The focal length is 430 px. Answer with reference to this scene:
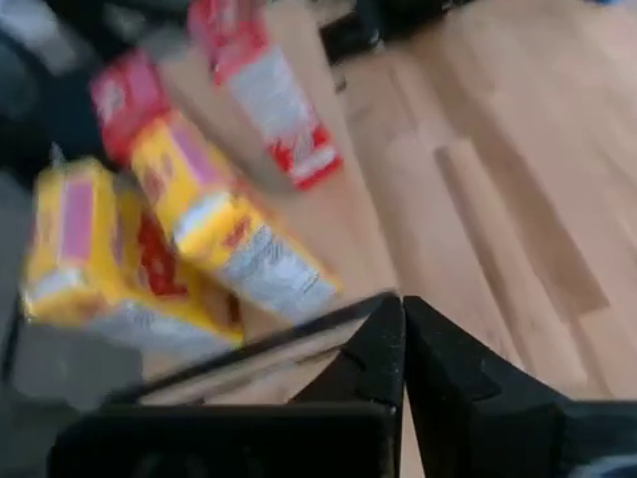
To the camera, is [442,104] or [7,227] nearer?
[442,104]

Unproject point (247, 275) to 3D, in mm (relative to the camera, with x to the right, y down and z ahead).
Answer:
(-35, 18, 223)

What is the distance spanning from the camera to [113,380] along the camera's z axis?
5.400ft

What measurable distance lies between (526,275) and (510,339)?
6.3 cm

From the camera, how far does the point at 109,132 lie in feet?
0.820

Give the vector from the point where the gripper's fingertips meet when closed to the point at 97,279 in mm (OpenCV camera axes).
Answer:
(-125, 0, 105)

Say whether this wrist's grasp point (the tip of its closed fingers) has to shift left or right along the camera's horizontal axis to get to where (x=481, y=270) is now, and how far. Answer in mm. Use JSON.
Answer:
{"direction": "right", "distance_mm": 136}

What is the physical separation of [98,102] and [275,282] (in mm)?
150

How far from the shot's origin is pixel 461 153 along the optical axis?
47.4 centimetres

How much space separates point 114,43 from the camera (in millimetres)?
557

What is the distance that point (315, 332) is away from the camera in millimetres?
246

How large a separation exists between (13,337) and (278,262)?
2.213m

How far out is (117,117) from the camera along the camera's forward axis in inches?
9.90

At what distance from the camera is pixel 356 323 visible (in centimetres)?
24.2

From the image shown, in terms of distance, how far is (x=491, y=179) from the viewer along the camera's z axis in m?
0.443

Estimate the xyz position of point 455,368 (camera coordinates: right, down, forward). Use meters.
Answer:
(0.022, 0.020, 0.065)

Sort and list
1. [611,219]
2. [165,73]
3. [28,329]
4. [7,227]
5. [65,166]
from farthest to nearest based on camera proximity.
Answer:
[7,227]
[28,329]
[65,166]
[165,73]
[611,219]

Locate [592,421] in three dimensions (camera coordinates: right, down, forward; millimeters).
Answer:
(22, 15, 32)

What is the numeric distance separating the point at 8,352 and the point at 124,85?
214.9cm

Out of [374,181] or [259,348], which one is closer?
[259,348]

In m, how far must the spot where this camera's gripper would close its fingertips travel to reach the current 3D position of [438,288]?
0.324

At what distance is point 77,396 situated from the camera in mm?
1683

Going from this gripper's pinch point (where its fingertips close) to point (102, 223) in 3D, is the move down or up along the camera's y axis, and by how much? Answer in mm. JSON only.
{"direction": "up", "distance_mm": 27}

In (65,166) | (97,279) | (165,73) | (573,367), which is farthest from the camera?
(65,166)

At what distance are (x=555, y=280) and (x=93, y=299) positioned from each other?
14.07 inches

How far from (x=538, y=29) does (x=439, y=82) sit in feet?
0.448

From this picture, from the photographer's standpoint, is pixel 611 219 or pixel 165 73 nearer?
pixel 611 219
